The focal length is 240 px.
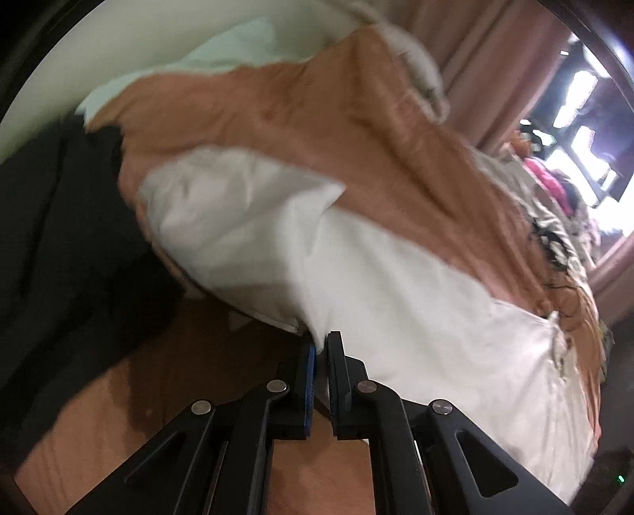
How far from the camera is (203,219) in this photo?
0.162m

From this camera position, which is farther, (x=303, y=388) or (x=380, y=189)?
(x=380, y=189)

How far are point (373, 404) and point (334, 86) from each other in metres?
0.557

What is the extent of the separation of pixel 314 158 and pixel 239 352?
11.02 inches

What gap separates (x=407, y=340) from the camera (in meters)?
0.204

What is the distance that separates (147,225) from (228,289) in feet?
0.293

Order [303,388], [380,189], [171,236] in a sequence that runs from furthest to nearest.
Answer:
[380,189], [171,236], [303,388]

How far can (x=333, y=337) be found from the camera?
0.365ft

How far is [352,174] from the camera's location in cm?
34.3

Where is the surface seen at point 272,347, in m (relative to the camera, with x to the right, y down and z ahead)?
(-0.030, 0.047, 0.154)

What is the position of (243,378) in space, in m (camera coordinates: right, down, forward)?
(-0.046, 0.064, 0.138)

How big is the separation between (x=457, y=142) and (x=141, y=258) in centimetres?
63.8

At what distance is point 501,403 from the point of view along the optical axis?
0.638 feet

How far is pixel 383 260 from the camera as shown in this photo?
0.826ft

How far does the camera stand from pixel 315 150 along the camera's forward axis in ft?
1.130

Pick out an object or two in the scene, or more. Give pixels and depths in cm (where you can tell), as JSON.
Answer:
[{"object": "black garment", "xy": [60, 246]}, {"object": "brown cover", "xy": [317, 111], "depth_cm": 41.0}, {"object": "large cream jacket", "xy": [396, 301], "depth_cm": 22.5}, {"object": "mint pillow", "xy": [222, 52]}]

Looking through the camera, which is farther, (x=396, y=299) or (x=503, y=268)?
(x=503, y=268)

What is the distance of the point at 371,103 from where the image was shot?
15.79 inches
